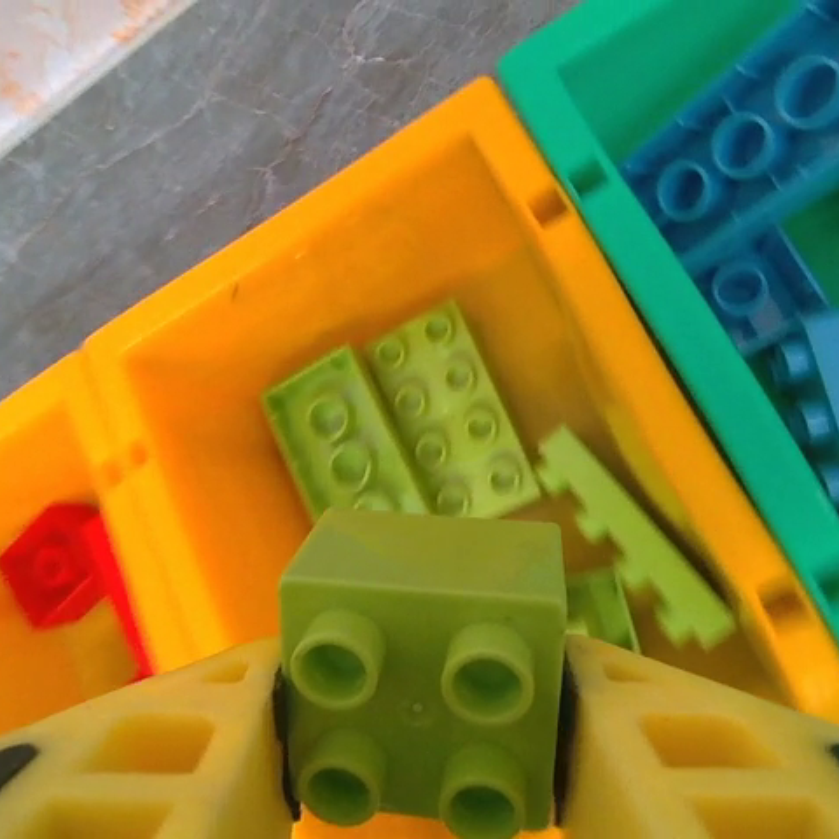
- Seen from the camera, which direction should I sweep my arm to get from the lime green lego at [423, 621] over to the blue brick at [818, 100]: right or left?
Options: left | right
- right
- The arm must reach the blue brick at [818, 100], starting from the lime green lego at [423, 621]; which direction across the image is that, right or left?
Options: right | left
- right
- For the lime green lego at [423, 621] and the blue brick at [818, 100] to be equally far from the camera by moving only the lime green lego at [423, 621], should the lime green lego at [423, 621] go toward the camera or away from the camera?
Options: away from the camera | toward the camera
- away from the camera
